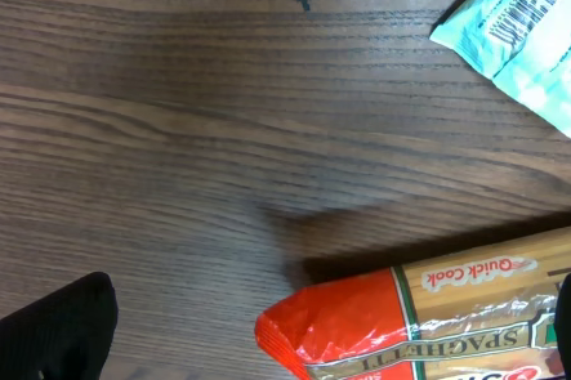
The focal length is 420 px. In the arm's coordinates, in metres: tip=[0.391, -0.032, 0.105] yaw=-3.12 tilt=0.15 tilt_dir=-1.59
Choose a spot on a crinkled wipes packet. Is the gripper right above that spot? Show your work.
Crinkled wipes packet: at (563, 27)
Going straight down, the gripper lands at: (326, 148)
Gap right in the picture ≈ 0.090 m
Gap up in the picture ≈ 0.058 m
Picture right, in the arm's axes = (cos(yaw), sin(yaw)) = (cos(-3.12), sin(-3.12)) = (-1.000, -0.022)
Picture up, in the arm's axes = (-sin(yaw), cos(yaw)) = (0.022, -1.000)
Move = gap right · picture right + gap up · picture up = 0.090 · (-1.000, -0.022) + 0.058 · (0.022, -1.000) = (-0.089, -0.060) m
Goal = tip + move = (0.391, -0.032) + (-0.089, -0.060) = (0.302, -0.092) m
Distance to move = √((-0.089)² + (-0.060)²) = 0.107 m
Lined up (within 0.02 m)? 0.107 ≥ 0.02, so no
